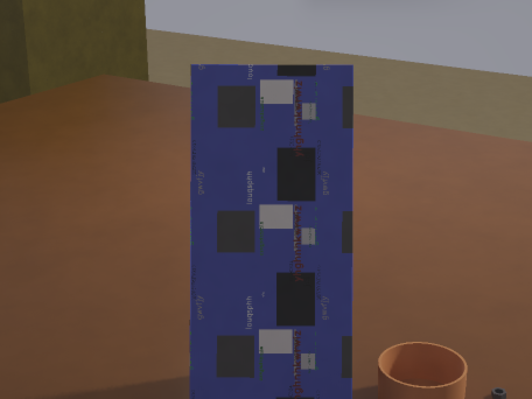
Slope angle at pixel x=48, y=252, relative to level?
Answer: Around 0°
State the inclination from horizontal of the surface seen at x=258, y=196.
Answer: Around 71°
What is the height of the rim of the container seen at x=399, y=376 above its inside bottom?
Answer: Around 1.2 inches
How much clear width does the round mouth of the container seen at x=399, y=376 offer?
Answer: Around 2.4 inches
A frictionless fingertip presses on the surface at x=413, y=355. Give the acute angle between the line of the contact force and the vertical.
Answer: Around 89°
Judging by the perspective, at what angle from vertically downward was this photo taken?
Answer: Around 69°
